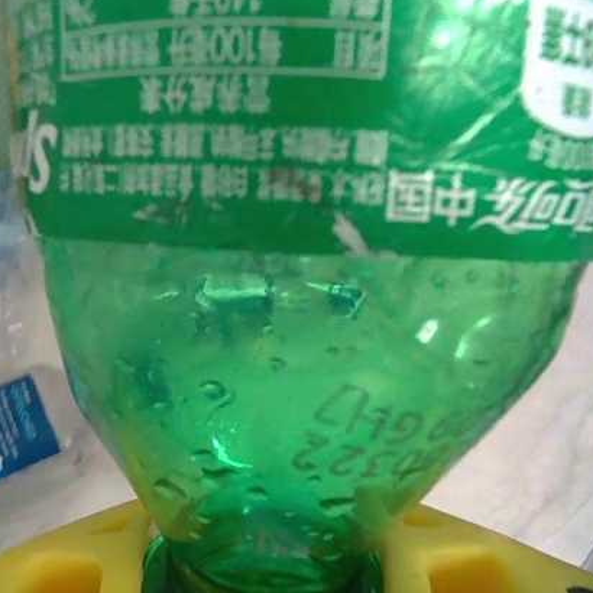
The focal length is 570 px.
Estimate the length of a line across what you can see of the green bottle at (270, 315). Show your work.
Real span: about 5.9 cm
Edges: (54, 315), (569, 315)
Span in the image = 569 - 54 = 515 px
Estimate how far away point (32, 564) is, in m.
0.068
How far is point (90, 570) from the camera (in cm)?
6.9
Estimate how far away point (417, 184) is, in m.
0.051
